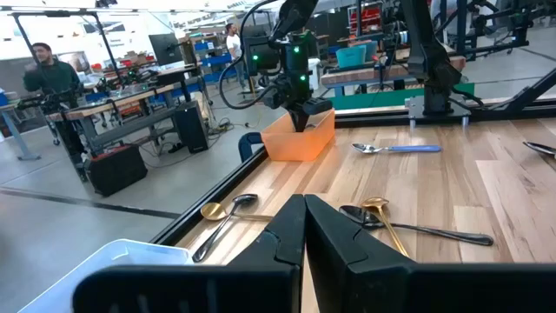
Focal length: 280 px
| the surface at column 141, row 21 depth estimate | 175 inches |
| measured depth of the surface at column 504, row 130 | 22 inches |
| closer to viewer the surface at column 63, row 33 vs the surface at column 347, row 210 | the surface at column 347, row 210 |
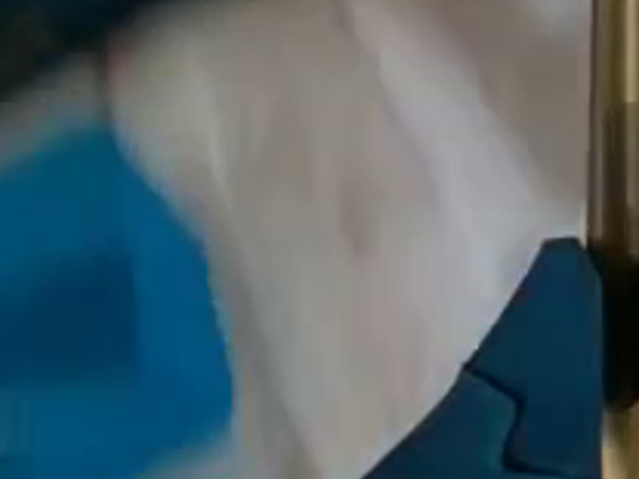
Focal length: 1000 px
| the surface at column 217, row 458 depth estimate | 16 inches |
| measured depth of the surface at column 378, row 434 | 15 inches |
| closer to viewer the surface at column 359, row 353 vs the surface at column 557, row 335 | the surface at column 557, row 335 |
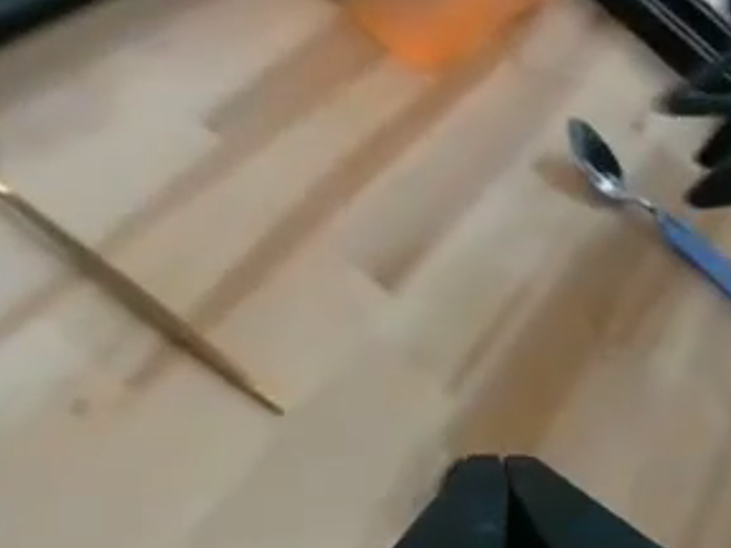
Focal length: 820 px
| the surface at column 475, row 227 depth estimate | 16 inches |
| measured depth of the surface at column 412, row 117 | 17 inches |
| closer to viewer the surface at column 483, row 31 vs the surface at column 156, row 54 | the surface at column 156, row 54 |
